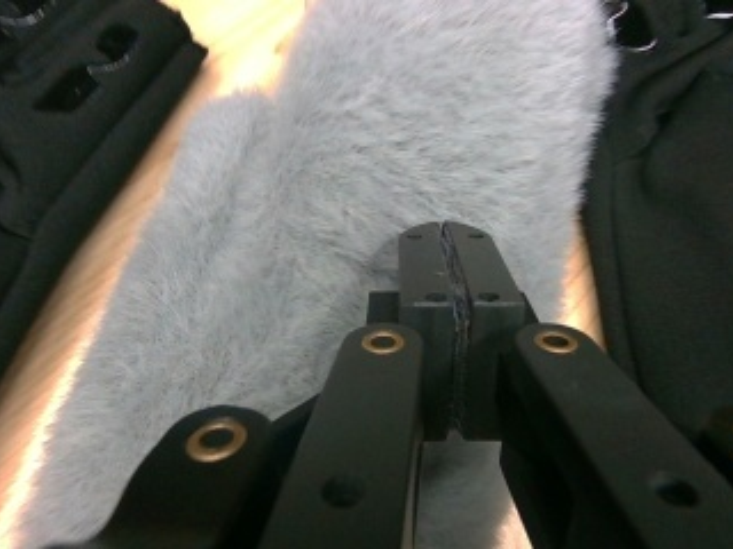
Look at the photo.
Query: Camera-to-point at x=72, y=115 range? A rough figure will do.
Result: 12 cm
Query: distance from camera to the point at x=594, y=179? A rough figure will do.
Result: 13 cm
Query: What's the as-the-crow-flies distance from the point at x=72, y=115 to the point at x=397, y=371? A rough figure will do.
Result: 11 cm
